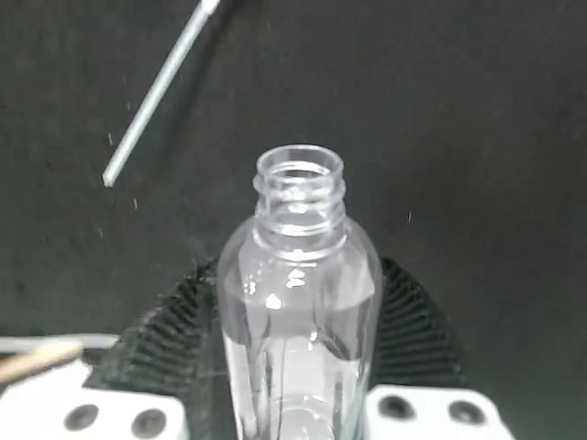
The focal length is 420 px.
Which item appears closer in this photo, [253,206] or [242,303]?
[242,303]

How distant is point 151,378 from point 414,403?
0.05 m

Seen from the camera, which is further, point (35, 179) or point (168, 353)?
point (35, 179)

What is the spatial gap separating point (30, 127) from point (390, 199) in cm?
17.4

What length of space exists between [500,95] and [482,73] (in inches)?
0.56

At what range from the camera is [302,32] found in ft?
0.60

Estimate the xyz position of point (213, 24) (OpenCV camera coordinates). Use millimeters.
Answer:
(-32, -83, 181)

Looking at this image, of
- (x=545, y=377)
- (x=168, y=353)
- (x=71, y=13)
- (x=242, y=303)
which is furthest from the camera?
(x=545, y=377)

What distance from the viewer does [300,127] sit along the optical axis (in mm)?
198

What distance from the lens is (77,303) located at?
220 millimetres

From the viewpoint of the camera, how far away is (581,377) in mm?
259

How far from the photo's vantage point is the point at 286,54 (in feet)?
0.61

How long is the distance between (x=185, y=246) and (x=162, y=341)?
0.12 m

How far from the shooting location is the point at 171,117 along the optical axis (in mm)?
193

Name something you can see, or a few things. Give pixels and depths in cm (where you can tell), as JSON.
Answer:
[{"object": "long tube", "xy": [155, 92], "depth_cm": 18.8}, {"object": "clear bottle", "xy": [299, 285]}]

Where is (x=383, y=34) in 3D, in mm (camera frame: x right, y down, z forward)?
(43, -81, 187)

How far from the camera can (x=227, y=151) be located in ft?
0.65

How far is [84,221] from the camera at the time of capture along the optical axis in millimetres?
206
